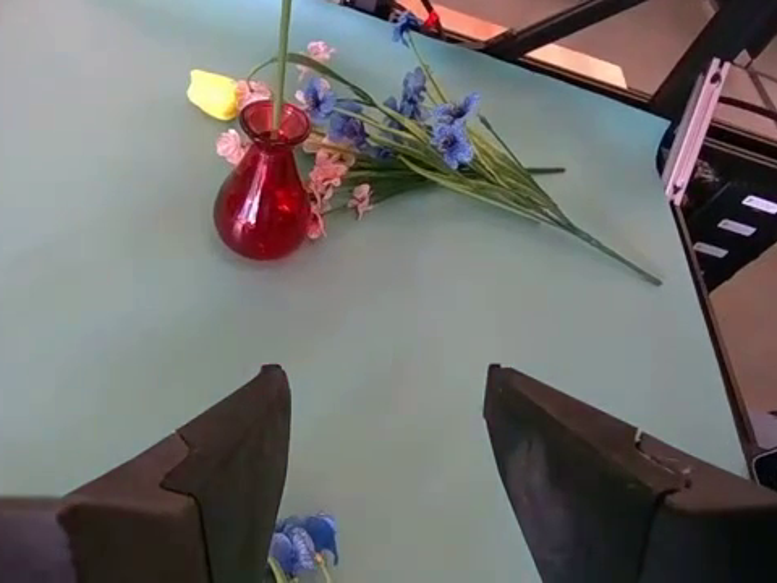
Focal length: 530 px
Operator: How far must you still advance to be level with the yellow bud seen at (211, 93), in centimeters?
Robot: 37.4cm.
Operator: to point at the yellow bud seen at (211, 93) how must the gripper move in left right and up down
Measure in centimeters.
Robot: 12.4cm left, 6.6cm up.
Operator: Is the red vase seen at (263, 204) rightward of where the gripper currently is?
Robot: No.
Operator: By how much should the gripper move forward to bring its tips level with the red vase seen at (263, 204), in centimeters?
Robot: 24.5cm.
